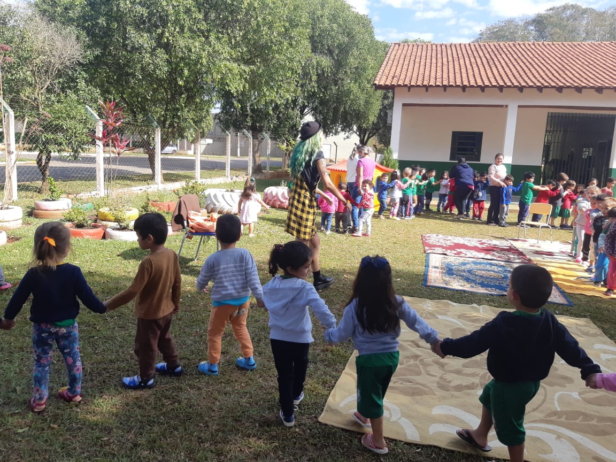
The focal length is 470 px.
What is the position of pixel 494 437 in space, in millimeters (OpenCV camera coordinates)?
(1181, 1306, 2986)

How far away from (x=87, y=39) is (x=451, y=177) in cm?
1186

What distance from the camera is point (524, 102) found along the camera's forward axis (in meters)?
16.3

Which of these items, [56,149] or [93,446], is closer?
[93,446]

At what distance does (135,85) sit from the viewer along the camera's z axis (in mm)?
15727

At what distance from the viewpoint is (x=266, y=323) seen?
4555 mm

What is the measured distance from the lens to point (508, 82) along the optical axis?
52.3 ft

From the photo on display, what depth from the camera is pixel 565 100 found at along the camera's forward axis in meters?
16.3

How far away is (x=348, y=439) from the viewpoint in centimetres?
288

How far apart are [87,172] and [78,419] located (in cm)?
1816

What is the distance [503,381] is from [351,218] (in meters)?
7.81

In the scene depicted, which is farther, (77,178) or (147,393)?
(77,178)

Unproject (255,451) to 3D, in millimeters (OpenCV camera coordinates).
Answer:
(-300, 1256, 2689)

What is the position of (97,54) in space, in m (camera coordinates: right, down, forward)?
(-6.74, -5.66, 15.12)

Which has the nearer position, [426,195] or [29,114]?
[29,114]

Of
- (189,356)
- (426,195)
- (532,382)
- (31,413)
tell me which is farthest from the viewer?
(426,195)

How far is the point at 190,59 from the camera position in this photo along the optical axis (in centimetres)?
1525

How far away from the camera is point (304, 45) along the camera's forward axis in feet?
66.4

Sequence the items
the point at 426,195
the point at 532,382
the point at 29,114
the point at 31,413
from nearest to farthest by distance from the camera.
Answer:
the point at 532,382 → the point at 31,413 → the point at 29,114 → the point at 426,195

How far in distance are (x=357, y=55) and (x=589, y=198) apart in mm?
20365

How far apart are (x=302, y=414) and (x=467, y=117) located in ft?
58.7

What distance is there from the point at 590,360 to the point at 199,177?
16020 mm

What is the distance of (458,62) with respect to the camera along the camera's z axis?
731 inches
